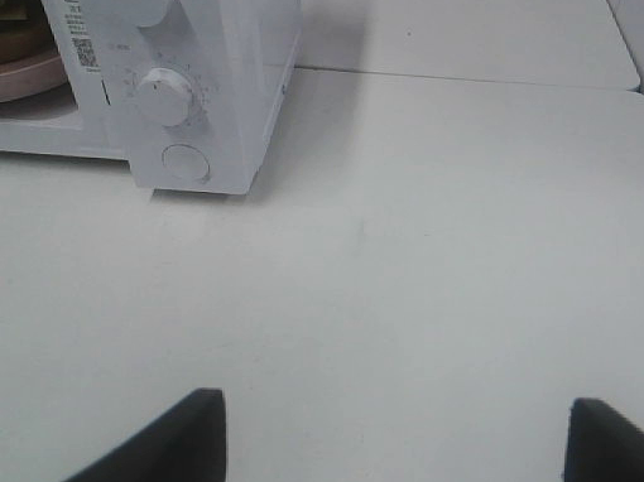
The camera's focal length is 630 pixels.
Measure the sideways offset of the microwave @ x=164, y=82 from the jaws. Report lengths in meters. 0.157 meters to the left.
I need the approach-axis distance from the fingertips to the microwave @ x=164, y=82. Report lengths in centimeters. 35.6 centimeters.
